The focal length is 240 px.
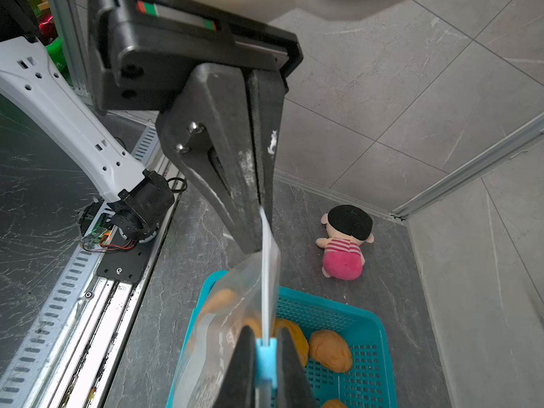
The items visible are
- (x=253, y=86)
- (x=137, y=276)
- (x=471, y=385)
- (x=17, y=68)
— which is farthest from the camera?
(x=471, y=385)

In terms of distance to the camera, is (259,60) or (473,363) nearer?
(259,60)

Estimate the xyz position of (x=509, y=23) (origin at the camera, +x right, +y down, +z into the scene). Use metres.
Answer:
(0.426, -0.302, 0.427)

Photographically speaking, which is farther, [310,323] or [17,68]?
[310,323]

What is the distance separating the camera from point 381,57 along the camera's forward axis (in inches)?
19.13

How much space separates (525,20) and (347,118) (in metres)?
0.328

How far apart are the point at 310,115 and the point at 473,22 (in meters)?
0.332

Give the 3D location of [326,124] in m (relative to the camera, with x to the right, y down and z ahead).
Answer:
(0.140, -0.193, 0.618)

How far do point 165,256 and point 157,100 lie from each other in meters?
0.409

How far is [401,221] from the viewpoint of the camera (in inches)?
32.18

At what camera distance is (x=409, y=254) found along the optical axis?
73.1 cm

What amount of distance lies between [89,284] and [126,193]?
0.177 metres

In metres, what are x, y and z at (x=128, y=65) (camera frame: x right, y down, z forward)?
(-0.054, -0.049, 0.089)

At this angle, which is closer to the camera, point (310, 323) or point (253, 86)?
point (253, 86)

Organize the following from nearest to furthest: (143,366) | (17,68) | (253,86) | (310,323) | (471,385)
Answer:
1. (253,86)
2. (17,68)
3. (143,366)
4. (310,323)
5. (471,385)

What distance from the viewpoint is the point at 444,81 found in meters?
0.510

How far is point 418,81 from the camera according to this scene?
517 millimetres

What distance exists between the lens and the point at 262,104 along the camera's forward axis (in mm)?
115

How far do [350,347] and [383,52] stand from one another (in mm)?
560

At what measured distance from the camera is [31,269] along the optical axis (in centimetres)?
37.8

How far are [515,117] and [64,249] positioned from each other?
0.975 meters

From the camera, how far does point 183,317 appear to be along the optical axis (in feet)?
1.405

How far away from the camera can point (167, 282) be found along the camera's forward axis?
447 mm
